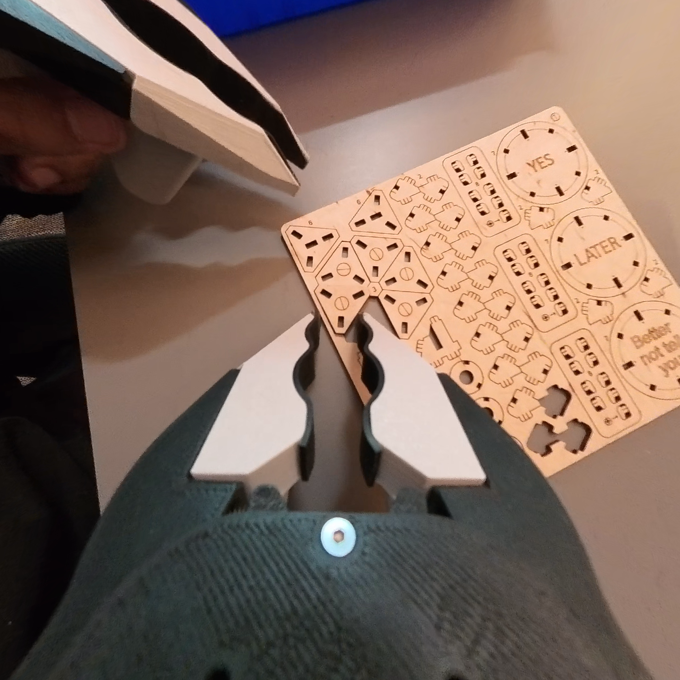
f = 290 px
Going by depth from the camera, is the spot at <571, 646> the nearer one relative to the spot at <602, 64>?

yep

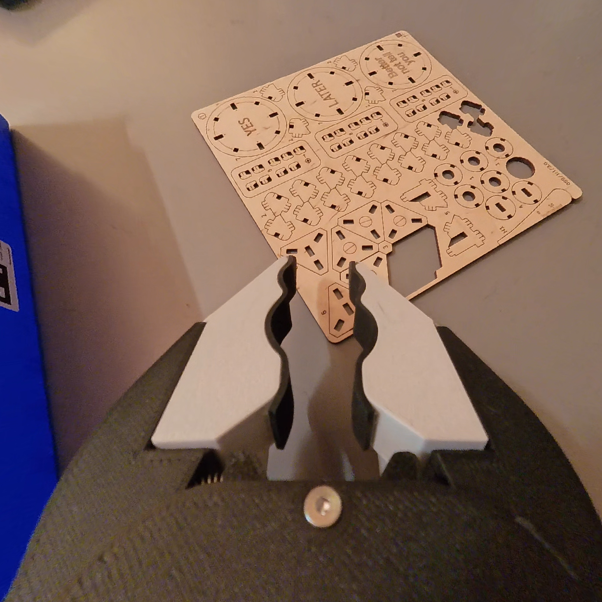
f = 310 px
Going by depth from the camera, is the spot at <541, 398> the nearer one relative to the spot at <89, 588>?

nope

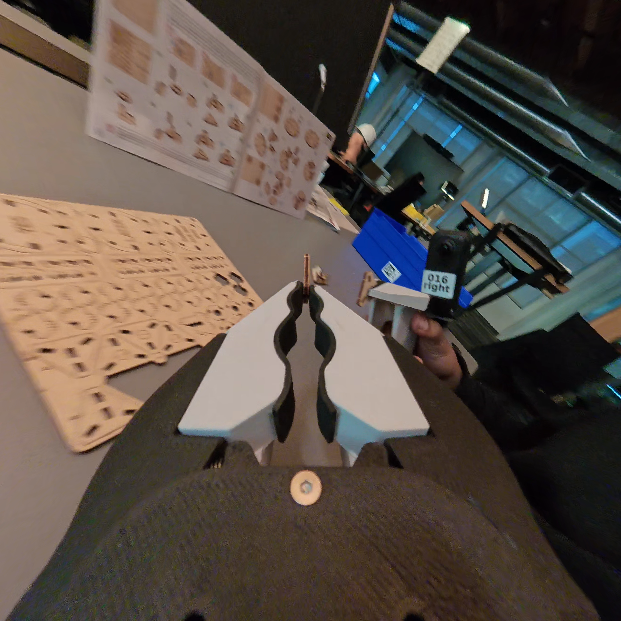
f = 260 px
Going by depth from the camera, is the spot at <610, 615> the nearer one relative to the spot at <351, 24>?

yep

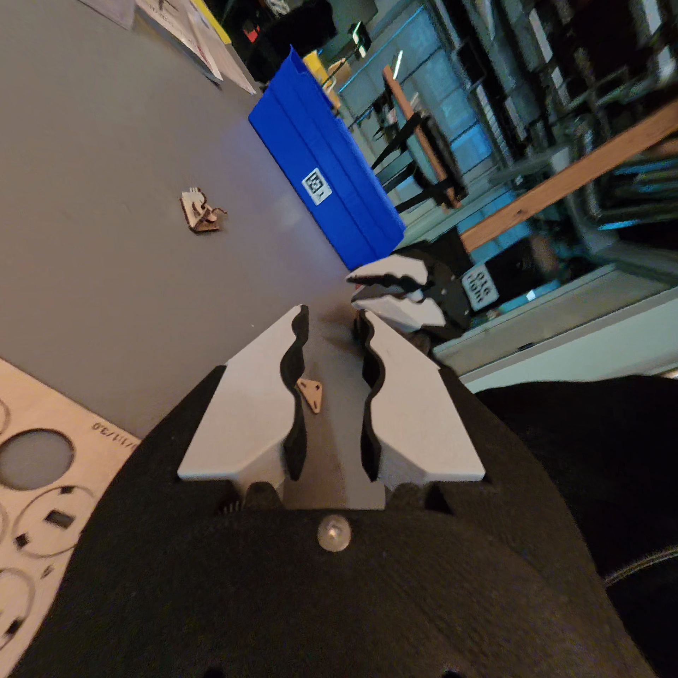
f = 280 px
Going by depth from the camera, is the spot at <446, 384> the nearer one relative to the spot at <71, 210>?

yep

